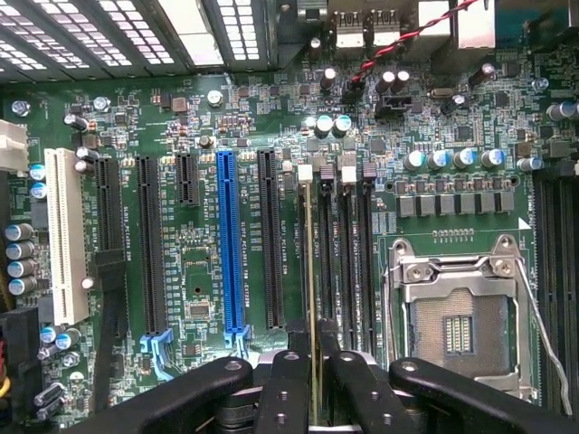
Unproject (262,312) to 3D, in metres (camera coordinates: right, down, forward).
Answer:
(-0.014, 0.048, 0.187)

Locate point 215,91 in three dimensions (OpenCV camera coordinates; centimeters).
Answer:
(-3.8, -6.7, 18.3)

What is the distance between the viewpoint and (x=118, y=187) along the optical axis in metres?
0.184

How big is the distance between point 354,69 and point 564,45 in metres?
0.114

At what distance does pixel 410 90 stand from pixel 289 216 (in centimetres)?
9.2

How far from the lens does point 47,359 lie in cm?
18.6

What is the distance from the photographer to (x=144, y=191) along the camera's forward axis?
180 mm

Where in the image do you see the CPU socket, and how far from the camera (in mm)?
(456, 325), 186 mm

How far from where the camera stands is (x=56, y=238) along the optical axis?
0.171 m

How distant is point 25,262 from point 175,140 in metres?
0.099

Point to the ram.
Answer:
(311, 263)

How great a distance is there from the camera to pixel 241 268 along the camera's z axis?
183 millimetres

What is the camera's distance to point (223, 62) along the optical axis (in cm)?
17.5

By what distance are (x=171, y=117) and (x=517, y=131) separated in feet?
0.598

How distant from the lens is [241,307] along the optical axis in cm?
17.9

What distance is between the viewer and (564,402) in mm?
169
